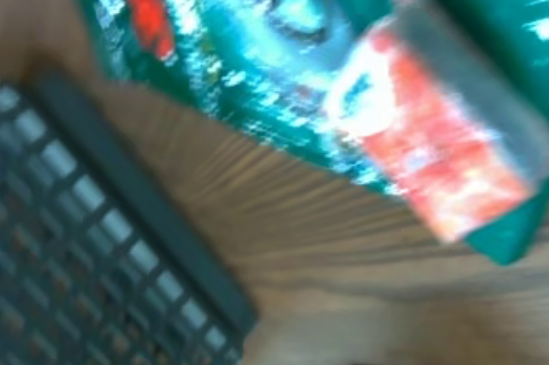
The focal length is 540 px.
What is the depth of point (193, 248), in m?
0.52
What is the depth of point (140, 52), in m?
0.32
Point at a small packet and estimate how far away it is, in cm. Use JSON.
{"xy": [423, 105], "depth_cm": 17.0}
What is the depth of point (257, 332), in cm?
61.5
